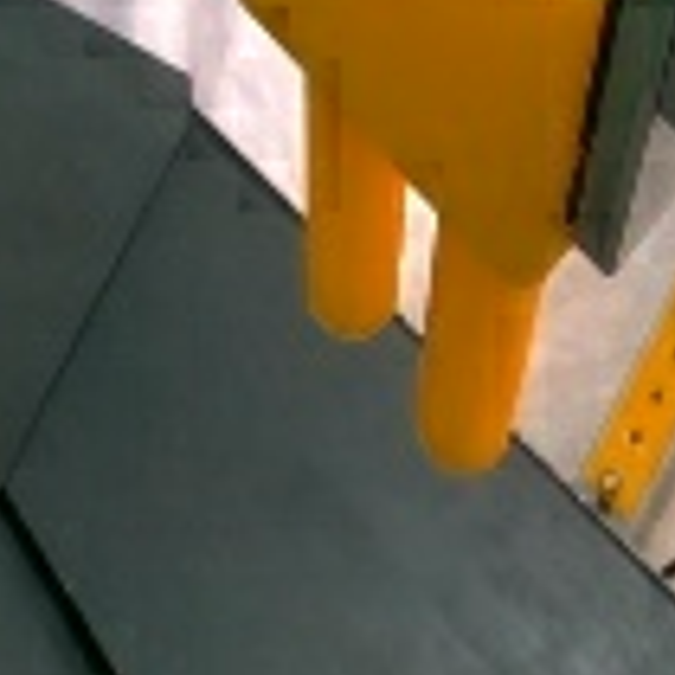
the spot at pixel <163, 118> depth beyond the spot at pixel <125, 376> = 0.088 meters
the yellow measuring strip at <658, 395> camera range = 0.532 meters
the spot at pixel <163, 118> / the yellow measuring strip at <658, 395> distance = 0.316 meters
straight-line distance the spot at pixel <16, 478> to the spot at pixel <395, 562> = 0.188 meters
